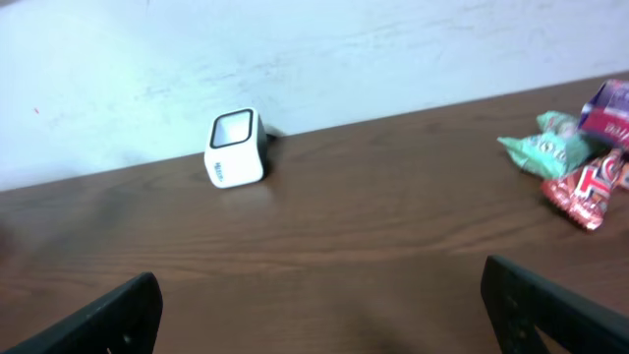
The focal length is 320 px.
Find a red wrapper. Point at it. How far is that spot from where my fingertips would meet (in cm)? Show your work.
Where the fingertips would meet: at (310, 292), depth ≈ 9.5 cm
Red wrapper: at (577, 192), depth ≈ 27.9 cm
Forward = object depth - fingertip depth = 27.9 - 9.5 = 18.4 cm
Right of the fingertips ≈ 23.5 cm
Down from the fingertips ≈ -2.0 cm
Total distance = √(forward² + right² + down²) = √(18.4² + 23.5² + (-2.0)²) = 29.9 cm
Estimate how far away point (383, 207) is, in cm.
38.1
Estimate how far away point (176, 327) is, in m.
0.31
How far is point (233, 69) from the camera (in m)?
0.58
